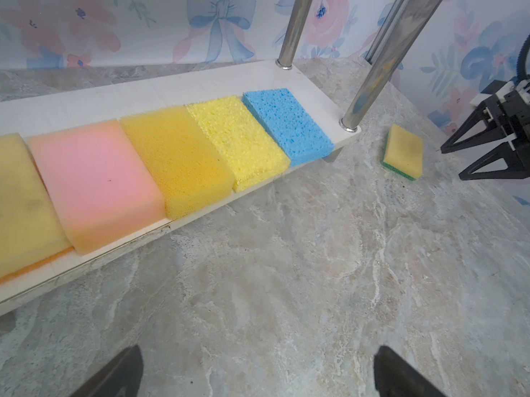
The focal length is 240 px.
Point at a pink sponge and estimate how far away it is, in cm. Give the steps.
Location: (108, 199)
Endpoints: (75, 128), (124, 236)
Apparent size = sqrt((124 - 75)^2 + (236 - 128)^2) = 119 px
Actual size ≈ 10.3 cm
Depth = focal length * actual size / apparent size = 240 * 10.3 / 119 = 20.8 cm
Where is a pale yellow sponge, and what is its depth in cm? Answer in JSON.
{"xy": [249, 150], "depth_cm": 27.4}
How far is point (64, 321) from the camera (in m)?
0.222
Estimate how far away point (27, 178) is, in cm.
18.7
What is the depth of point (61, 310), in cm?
22.6
